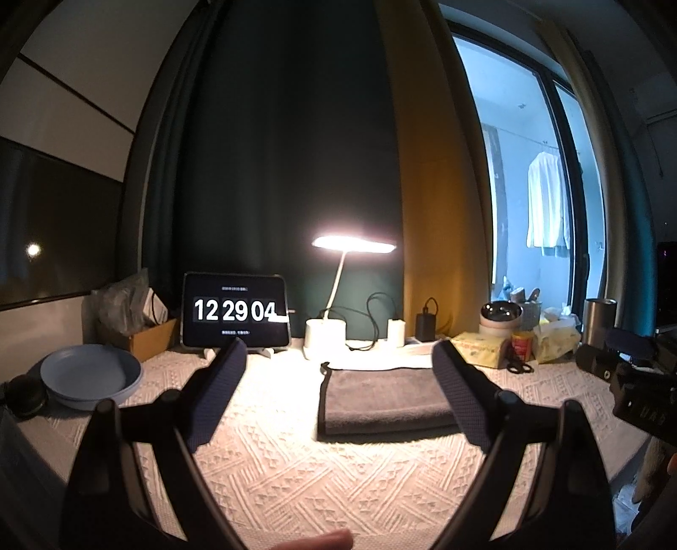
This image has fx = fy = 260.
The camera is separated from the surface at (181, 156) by 56.2 centimeters.
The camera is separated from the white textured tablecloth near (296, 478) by 19.6 centimeters.
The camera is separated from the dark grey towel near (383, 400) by 35.3 centimeters.
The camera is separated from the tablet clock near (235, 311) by 55.0 centimeters.
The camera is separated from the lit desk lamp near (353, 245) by 48.3 centimeters.
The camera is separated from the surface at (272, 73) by 57.4 centimeters.
